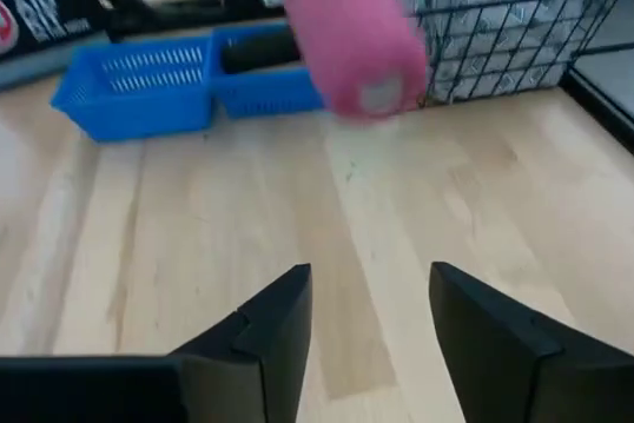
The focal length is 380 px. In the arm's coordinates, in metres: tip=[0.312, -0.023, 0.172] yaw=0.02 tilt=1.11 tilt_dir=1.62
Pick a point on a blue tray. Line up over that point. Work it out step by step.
Blue tray: at (271, 87)
Going straight down, the gripper lands: below the image
Gap right in the image ≈ -0.084 m
Gap up in the image ≈ 0.305 m
Image right, in the arm's axes = (cos(yaw), sin(yaw)) = (cos(0.02), sin(0.02)) = (1.000, 0.020)
Image up, in the arm's axes = (-sin(yaw), cos(yaw)) = (-0.020, 1.000)
Move = gap right × image right + gap up × image up = -0.084 × (1.000, 0.020) + 0.305 × (-0.020, 1.000) = (-0.090, 0.303) m
New position = tip + move = (0.312, -0.023) + (-0.090, 0.303) = (0.222, 0.280) m
Length of the move = √((-0.090)² + 0.303²) = 0.316 m
Already lined up (within 0.02 m)? 0.316 ≥ 0.02, so no
